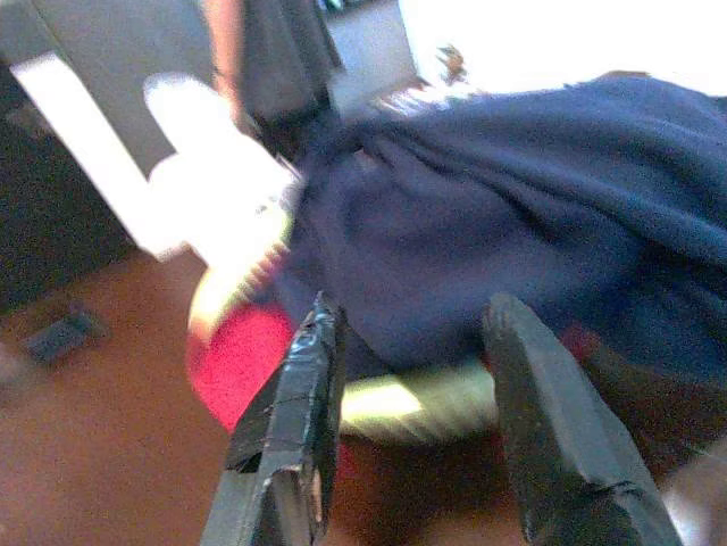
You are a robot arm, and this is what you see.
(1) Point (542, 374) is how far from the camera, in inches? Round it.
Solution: 3 inches
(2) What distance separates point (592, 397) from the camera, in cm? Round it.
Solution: 7 centimeters
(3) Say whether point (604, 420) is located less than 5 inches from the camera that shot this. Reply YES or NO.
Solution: YES
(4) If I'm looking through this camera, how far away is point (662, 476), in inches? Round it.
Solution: 9 inches
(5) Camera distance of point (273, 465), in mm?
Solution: 62 millimeters
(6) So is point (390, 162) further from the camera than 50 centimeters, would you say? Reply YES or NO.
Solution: NO
